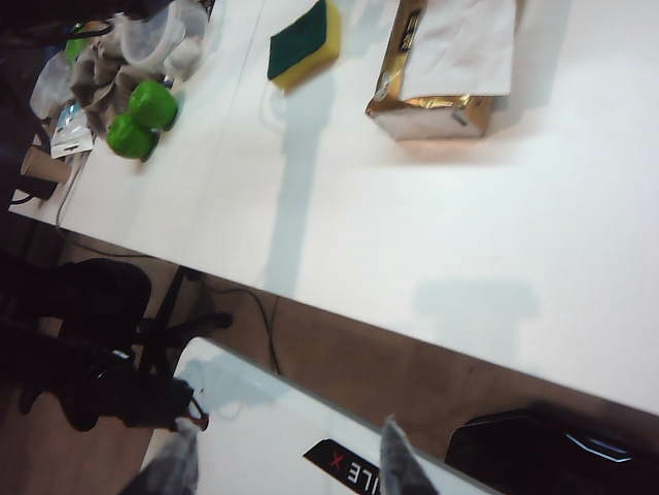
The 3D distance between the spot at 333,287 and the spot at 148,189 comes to 548 mm.
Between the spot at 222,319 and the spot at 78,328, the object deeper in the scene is the spot at 222,319.
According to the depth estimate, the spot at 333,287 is 474 mm from the camera.
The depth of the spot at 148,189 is 874 mm.
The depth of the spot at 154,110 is 846 mm.
